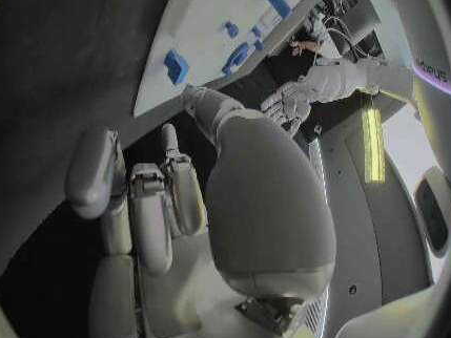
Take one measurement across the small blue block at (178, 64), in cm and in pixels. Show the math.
True size ≈ 2.1 cm
Edges: (167, 70), (186, 61)
Apparent size = √((186 - 167)² + (70 - 61)²) = 21 px
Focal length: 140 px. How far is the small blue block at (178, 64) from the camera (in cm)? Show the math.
Distance = focal length × true size / apparent size = 140 × 2.1 / 21 = 14.0 cm
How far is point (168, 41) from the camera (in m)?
0.12
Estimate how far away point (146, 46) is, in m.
0.11
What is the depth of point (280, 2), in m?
0.12
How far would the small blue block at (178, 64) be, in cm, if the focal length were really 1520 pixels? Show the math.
Distance = focal length × true size / apparent size = 1520 × 2.1 / 21 = 152.0 cm
